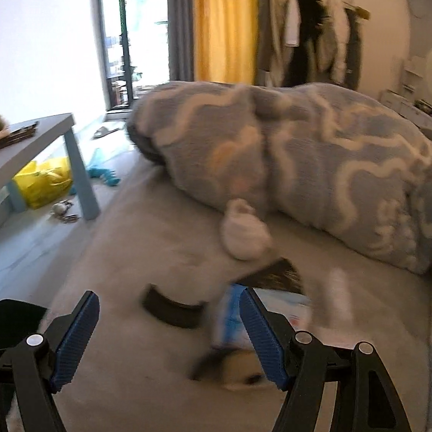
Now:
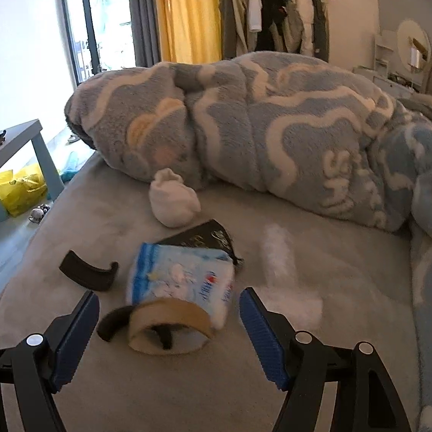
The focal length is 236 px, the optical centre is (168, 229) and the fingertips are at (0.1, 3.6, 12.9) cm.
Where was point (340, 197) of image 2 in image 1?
[386, 242]
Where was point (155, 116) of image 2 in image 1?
[237, 144]
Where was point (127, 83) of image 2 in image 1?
[209, 102]
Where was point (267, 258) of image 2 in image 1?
[333, 302]
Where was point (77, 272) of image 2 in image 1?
[157, 306]
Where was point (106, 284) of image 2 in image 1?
[190, 322]
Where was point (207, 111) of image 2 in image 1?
[285, 146]
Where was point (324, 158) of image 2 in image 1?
[379, 206]
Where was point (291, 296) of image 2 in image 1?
[352, 338]
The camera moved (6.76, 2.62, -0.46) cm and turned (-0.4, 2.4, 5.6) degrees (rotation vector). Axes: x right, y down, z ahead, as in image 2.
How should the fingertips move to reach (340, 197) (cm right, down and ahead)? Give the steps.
Match in image 1: (386, 242)
Lens distortion: too large to triangulate
Depth ≈ 22.2 cm
Right of the camera ≈ 20.4 cm
Down from the camera ≈ -3.8 cm
Offset = (right, down, depth) - fingertips = (20.4, -3.8, 22.2) - (0.1, 3.6, 12.9) = (20.3, -7.4, 9.3) cm
If I closed now, would that point be between the fingertips? no
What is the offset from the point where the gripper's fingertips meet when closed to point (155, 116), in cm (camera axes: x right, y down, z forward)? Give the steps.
Match in image 1: (237, 144)
Lens distortion: too large to triangulate
Depth ≈ 23.1 cm
Right of the camera ≈ -1.5 cm
Down from the camera ≈ -12.1 cm
Offset = (right, down, depth) - fingertips = (-1.5, -12.1, 23.1) - (0.1, 3.6, 12.9) = (-1.6, -15.7, 10.2) cm
If I closed now, would that point be between the fingertips? no
